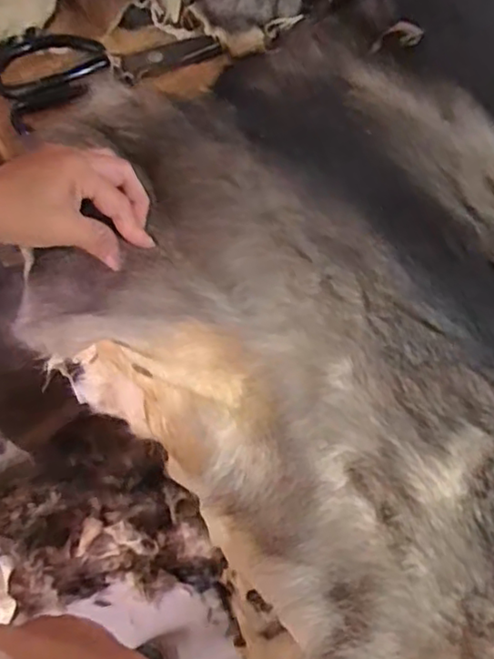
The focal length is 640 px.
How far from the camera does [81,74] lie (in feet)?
1.770

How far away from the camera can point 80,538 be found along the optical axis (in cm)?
120.7

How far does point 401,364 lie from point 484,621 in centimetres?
15.8

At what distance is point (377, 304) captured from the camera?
40.6cm

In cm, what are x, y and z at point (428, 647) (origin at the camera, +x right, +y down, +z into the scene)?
(9.5, 16.6, 32.3)

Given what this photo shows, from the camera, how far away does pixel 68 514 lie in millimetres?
1221

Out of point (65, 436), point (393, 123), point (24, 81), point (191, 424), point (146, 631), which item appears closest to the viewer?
point (191, 424)

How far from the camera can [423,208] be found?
0.429 m

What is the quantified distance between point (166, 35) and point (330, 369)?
0.362m

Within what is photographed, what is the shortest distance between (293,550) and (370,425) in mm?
87

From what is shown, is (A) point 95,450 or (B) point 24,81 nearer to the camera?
(B) point 24,81

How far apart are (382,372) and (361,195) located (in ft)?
0.403

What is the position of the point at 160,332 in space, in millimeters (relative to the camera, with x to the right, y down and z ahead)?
(-53, 2, 403)

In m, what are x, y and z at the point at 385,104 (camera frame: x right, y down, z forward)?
(0.102, -0.165, 0.464)

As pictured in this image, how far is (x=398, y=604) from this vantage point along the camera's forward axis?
0.328 metres

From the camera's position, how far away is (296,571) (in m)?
0.337

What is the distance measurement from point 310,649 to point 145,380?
0.184m

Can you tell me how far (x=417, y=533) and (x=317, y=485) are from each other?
0.060 m

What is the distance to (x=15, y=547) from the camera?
3.867 ft

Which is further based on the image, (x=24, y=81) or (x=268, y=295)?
(x=24, y=81)

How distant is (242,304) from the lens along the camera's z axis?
1.328 feet

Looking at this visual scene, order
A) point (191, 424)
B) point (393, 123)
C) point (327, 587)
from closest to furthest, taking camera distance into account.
point (327, 587), point (191, 424), point (393, 123)
